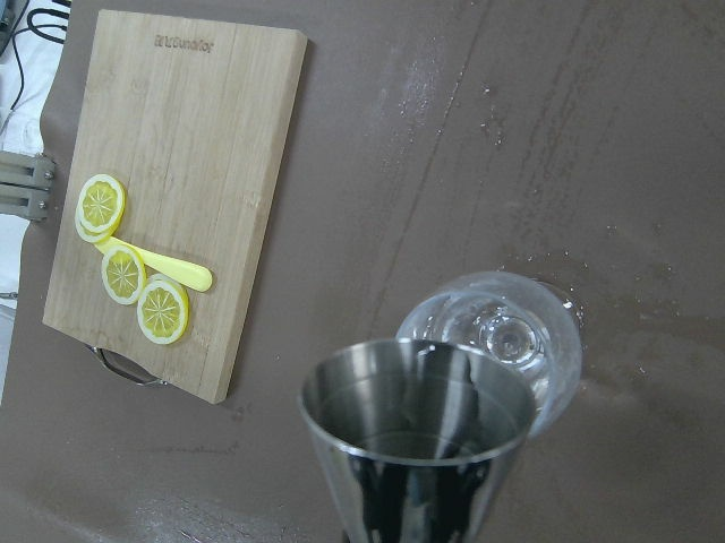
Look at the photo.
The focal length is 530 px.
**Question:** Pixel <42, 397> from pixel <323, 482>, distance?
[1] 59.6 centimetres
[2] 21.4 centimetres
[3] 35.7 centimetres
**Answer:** [3]

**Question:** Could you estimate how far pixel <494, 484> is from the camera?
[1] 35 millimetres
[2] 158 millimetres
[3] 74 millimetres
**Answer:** [2]

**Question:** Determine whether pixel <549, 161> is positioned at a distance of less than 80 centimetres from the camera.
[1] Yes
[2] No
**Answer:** [1]

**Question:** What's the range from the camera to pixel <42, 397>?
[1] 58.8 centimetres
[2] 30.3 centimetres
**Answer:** [1]

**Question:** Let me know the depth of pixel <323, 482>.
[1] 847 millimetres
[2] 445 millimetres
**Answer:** [2]

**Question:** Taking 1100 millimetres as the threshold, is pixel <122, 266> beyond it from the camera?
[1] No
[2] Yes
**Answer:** [1]

